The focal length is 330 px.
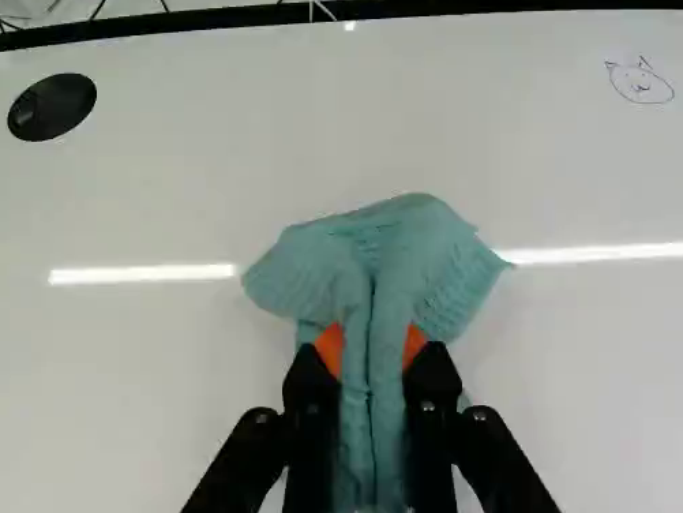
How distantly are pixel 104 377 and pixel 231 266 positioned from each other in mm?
112

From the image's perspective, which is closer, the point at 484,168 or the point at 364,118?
the point at 484,168

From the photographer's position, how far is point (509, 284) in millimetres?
237

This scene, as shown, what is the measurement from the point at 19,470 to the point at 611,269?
435mm

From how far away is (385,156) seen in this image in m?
0.30

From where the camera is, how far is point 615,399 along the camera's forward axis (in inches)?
7.77

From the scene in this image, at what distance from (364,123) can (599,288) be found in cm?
24.4

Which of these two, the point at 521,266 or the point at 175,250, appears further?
the point at 175,250

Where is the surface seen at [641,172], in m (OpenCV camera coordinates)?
(0.266, -0.075, 0.269)

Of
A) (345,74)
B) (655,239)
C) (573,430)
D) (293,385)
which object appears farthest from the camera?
(345,74)

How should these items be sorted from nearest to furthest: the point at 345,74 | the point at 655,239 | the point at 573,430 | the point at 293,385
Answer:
the point at 293,385 < the point at 573,430 < the point at 655,239 < the point at 345,74

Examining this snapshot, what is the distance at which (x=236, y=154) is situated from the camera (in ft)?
1.02

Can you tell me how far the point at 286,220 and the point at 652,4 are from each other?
1.670 feet

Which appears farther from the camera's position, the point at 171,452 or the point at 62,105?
the point at 62,105

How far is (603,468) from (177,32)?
0.56 m

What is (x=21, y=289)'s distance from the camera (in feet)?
0.88

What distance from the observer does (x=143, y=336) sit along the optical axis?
0.24 metres

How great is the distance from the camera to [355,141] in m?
0.31

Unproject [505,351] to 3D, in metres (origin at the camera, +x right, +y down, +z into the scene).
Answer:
(0.116, 0.067, 0.217)

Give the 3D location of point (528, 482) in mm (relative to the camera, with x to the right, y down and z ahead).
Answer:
(57, 69, 90)

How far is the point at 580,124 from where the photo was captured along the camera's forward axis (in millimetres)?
295

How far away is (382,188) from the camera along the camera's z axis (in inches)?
11.18

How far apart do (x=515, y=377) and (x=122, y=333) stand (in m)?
0.28
